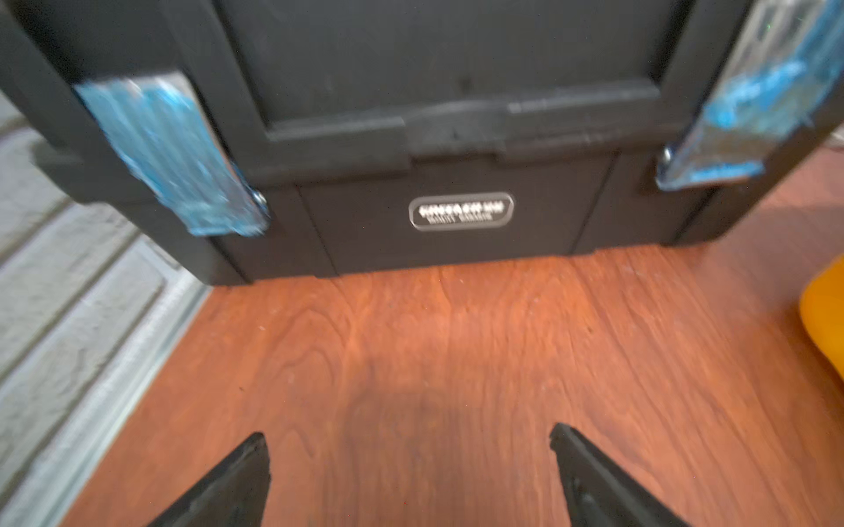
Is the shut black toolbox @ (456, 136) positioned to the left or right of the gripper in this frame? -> right
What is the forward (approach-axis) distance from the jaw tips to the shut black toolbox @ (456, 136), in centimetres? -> 8
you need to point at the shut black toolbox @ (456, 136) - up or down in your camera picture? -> up
